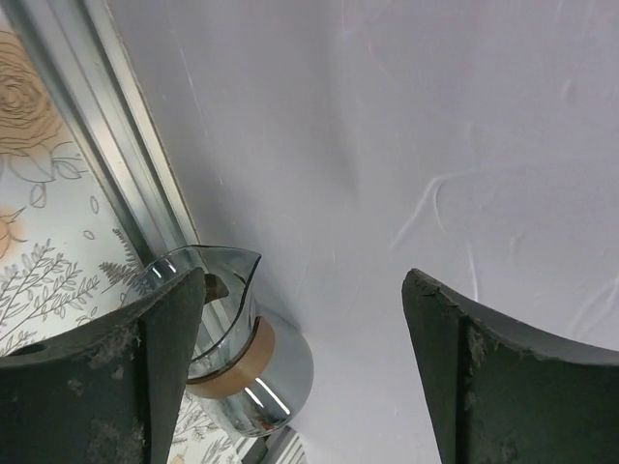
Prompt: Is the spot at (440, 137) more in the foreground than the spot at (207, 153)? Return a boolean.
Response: true

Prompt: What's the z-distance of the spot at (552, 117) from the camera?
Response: 11.0 cm or so.

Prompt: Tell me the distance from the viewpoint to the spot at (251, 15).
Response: It's roughly 15.1 cm from the lens.

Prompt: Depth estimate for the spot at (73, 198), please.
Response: Depth: 17.1 cm.

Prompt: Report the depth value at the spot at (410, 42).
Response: Approximately 12.1 cm.

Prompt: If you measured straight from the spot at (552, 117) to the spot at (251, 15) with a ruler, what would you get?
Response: The distance is about 11.6 cm.

